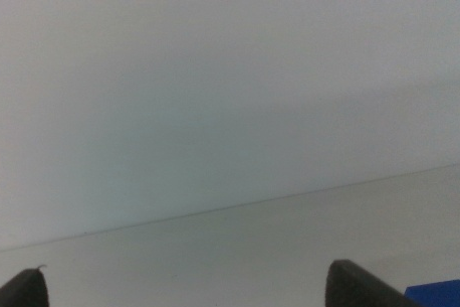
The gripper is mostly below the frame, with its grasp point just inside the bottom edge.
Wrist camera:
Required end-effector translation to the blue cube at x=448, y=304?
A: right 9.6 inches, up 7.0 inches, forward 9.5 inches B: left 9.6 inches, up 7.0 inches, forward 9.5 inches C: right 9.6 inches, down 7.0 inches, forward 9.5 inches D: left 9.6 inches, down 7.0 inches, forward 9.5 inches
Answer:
C
